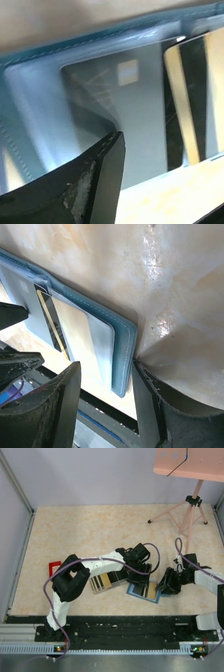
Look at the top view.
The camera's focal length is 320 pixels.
1. Estimate how far from the lens the spot at <199, 31> is. [mm] Format: JSON
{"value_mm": 138}
2. Estimate how far from the lens the spot at <151, 182> is. [mm] Format: JSON
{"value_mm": 194}
3. Estimate how far from the lens the dark grey card @ <130, 108> is. [mm] Format: JSON
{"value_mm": 153}
4. Estimate how far from the lens the holder @ <4, 83> is. [mm] Format: JSON
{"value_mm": 132}
